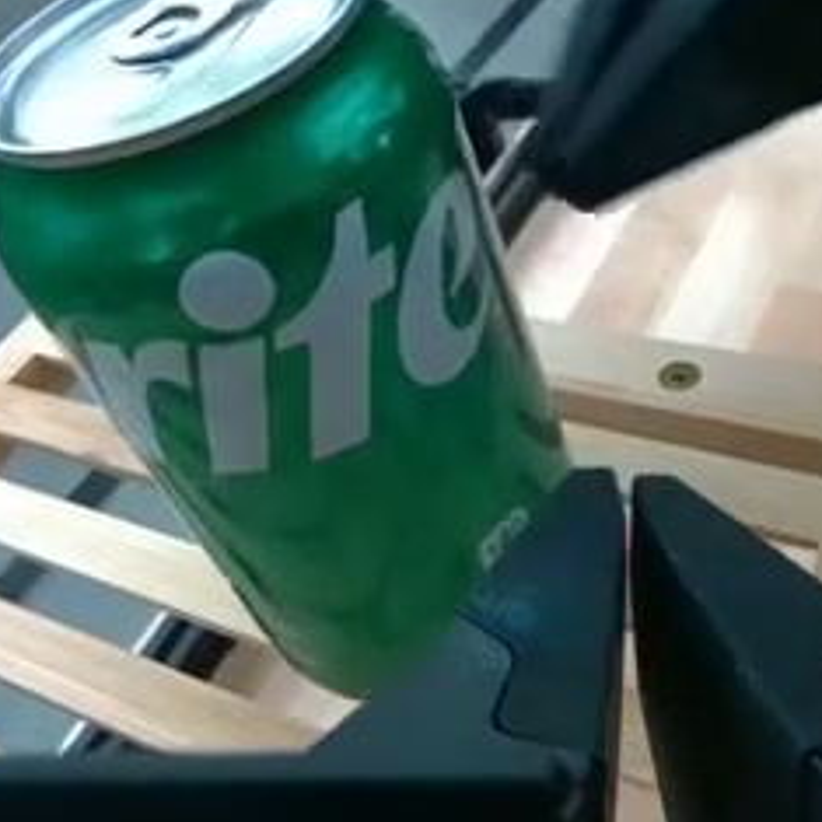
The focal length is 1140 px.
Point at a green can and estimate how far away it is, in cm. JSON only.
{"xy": [243, 225], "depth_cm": 12.7}
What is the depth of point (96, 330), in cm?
13.5
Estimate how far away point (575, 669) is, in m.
0.07
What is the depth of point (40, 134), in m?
0.13
